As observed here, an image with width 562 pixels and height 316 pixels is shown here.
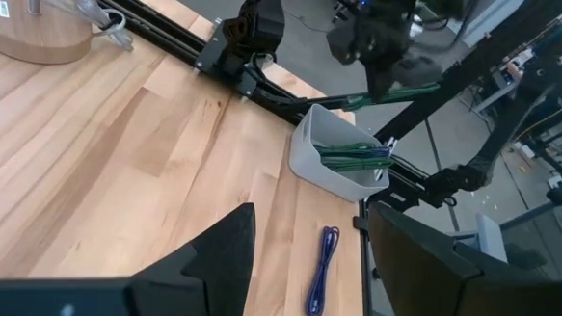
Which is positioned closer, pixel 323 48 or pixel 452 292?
pixel 452 292

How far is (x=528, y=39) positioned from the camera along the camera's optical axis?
0.491 m

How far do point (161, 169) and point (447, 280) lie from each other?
17.57 inches

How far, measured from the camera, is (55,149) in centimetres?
39.2

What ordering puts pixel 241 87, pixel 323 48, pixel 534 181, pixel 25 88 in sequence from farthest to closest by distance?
pixel 534 181 → pixel 323 48 → pixel 241 87 → pixel 25 88

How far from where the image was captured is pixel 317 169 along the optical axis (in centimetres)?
57.9

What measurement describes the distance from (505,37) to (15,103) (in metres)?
0.722

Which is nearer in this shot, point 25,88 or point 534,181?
point 25,88

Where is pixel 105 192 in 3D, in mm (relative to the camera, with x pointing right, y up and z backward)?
(-222, -44, -395)

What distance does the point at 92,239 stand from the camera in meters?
0.357

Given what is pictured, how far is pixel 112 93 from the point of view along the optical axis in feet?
1.585

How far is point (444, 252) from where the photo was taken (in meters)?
0.068

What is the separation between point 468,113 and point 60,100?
519.9 cm

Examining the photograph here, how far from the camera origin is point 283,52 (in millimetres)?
2673

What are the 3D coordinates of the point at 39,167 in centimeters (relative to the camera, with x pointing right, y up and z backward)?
(-28.6, -1.1, -37.0)

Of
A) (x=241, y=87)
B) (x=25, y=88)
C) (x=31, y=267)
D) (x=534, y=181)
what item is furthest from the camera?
(x=534, y=181)

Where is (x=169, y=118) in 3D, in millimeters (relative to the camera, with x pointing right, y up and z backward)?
(-184, 66, -516)

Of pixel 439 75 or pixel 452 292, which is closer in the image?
pixel 452 292

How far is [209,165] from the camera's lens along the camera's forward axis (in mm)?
507

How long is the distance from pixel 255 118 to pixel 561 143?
221.00 inches

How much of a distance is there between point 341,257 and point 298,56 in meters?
2.467

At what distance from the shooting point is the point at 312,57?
9.540 feet

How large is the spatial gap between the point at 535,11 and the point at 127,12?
685 millimetres
